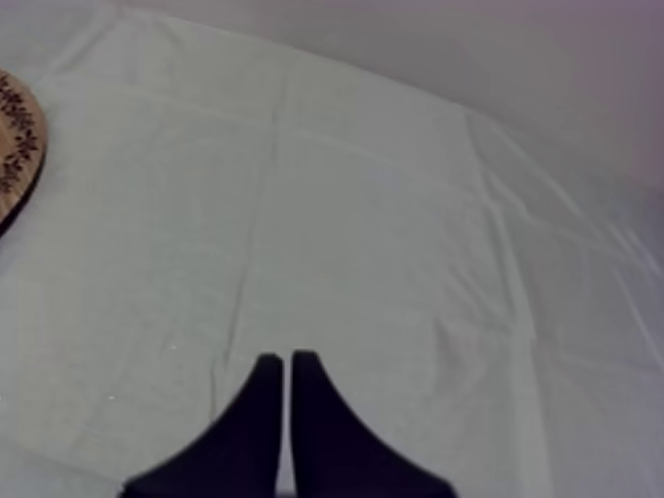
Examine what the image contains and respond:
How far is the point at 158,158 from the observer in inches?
15.64

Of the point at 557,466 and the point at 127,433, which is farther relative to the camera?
the point at 557,466

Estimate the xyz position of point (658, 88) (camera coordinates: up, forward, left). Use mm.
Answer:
(220, 580, -450)

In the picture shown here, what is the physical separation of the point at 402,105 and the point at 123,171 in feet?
1.093

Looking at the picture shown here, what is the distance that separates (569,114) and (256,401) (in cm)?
66.2

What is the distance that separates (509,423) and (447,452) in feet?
0.182

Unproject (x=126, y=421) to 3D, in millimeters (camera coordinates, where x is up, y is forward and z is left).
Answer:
(-91, 245, 107)

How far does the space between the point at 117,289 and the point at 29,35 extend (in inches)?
15.18

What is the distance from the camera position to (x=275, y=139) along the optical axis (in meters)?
0.457

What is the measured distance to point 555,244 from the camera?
48.1cm

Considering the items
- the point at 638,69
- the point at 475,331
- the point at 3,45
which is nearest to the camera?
the point at 475,331

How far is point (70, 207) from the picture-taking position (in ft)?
1.098

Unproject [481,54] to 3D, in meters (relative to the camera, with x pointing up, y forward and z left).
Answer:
(0.238, 0.585, -0.186)

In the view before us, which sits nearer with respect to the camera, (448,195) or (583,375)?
(583,375)

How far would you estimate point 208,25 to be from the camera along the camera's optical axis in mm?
586

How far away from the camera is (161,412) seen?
0.254 m

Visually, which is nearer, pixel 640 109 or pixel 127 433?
pixel 127 433

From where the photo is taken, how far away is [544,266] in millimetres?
448

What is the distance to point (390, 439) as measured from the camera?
0.283m

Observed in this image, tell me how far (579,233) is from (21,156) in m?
0.534

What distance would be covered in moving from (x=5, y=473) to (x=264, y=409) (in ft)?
0.696

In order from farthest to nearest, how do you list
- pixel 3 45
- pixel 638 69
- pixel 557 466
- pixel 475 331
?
1. pixel 638 69
2. pixel 3 45
3. pixel 475 331
4. pixel 557 466

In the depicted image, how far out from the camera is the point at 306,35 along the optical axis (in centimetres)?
59.3
